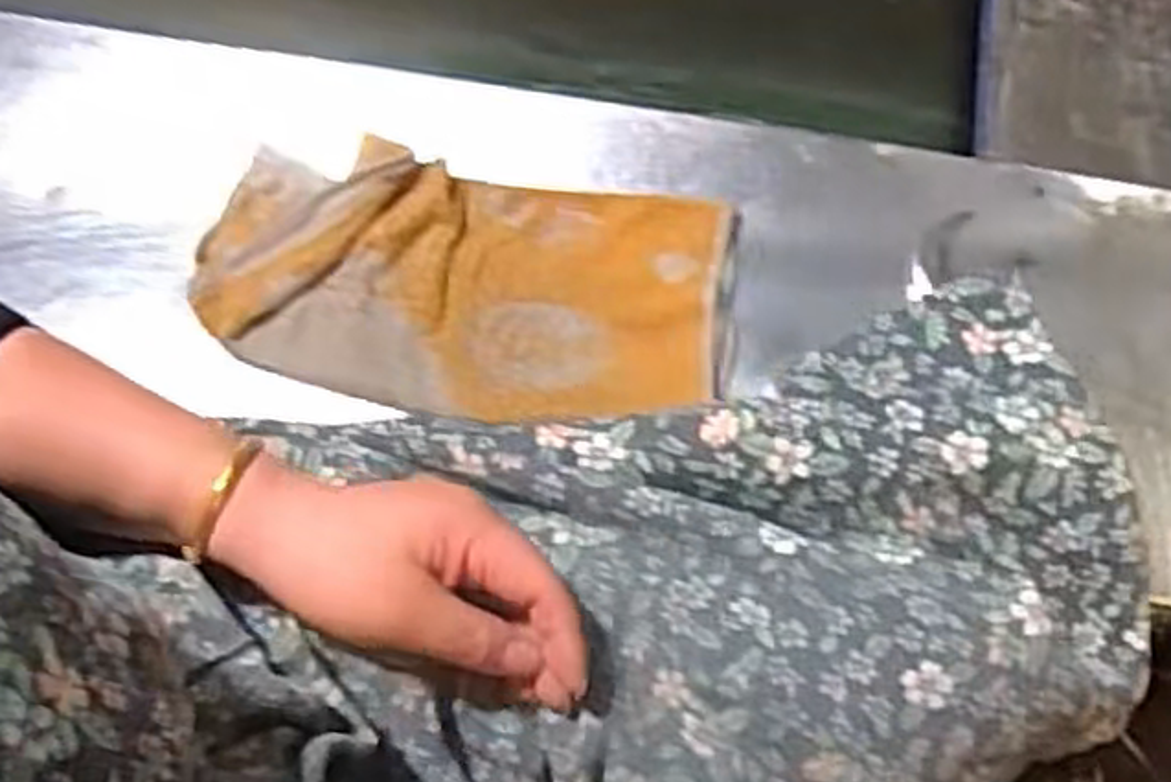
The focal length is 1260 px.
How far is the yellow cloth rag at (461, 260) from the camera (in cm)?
61.1
